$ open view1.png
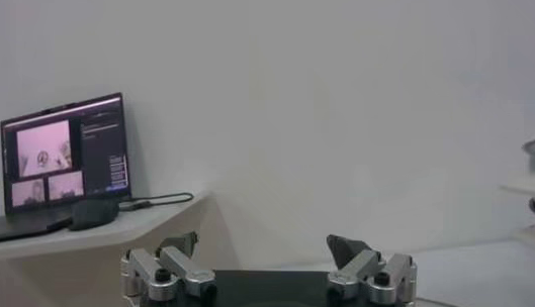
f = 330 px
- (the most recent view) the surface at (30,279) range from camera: 87.0 centimeters
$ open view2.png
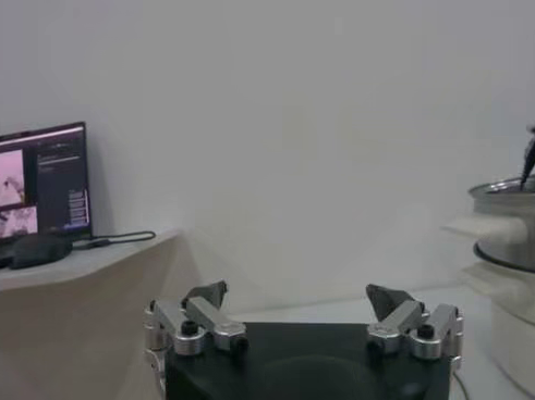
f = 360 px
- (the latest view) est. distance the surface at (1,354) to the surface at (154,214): 53.4 centimeters
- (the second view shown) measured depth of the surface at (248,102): 75.1 centimeters
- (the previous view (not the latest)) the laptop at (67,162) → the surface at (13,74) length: 30.5 centimeters
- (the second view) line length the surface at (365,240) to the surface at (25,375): 87.4 centimeters
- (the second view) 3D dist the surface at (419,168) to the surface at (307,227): 25.6 centimeters
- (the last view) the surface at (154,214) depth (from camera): 80.4 centimeters
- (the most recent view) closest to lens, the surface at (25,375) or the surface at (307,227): The surface at (307,227)
